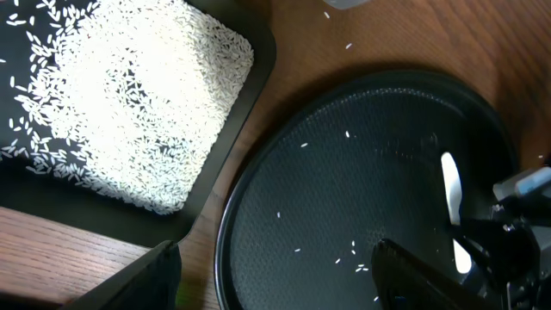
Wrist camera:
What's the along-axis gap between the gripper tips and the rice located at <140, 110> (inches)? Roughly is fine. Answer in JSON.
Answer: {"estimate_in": 5}
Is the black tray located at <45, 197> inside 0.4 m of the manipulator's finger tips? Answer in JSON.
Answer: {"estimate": true}
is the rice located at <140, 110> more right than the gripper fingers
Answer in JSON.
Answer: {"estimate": false}
